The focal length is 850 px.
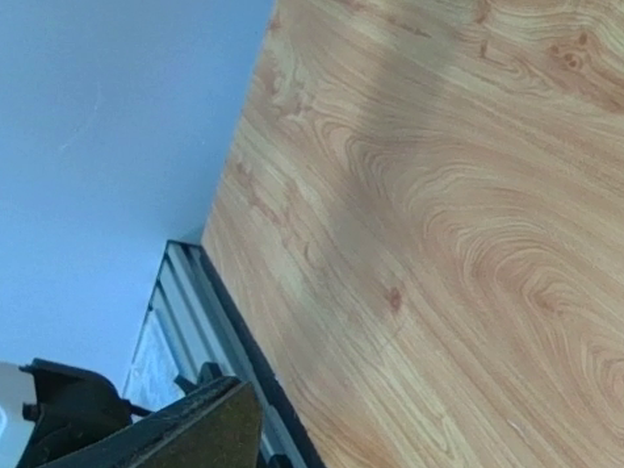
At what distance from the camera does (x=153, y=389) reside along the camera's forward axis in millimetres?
848

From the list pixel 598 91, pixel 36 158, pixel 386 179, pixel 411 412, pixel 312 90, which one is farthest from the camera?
pixel 36 158

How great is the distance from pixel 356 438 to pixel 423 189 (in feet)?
0.479

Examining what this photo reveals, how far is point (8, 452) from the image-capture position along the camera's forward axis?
21.01 inches

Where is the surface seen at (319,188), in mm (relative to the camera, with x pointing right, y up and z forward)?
(8, 30, 589)

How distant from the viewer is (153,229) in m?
0.880

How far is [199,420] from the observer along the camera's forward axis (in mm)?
128

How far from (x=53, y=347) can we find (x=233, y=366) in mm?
326

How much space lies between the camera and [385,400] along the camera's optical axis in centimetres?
46.1

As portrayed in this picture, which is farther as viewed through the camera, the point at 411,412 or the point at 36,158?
the point at 36,158

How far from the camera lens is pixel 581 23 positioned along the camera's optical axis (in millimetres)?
368

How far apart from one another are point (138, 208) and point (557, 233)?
57.5 cm

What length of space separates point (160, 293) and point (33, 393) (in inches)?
13.20

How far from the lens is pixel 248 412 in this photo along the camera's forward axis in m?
0.152

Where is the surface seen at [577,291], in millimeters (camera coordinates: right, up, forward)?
(110, -23, 338)

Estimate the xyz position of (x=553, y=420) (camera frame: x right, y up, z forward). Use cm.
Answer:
(9.9, -7.7, 33.5)

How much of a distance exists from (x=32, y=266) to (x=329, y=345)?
17.18 inches

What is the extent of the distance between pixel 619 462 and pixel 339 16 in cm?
40.5

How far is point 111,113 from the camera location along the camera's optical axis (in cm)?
81.0

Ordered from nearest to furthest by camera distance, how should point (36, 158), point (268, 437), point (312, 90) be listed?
1. point (268, 437)
2. point (312, 90)
3. point (36, 158)

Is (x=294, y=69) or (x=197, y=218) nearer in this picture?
(x=294, y=69)

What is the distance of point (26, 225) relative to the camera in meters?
0.850
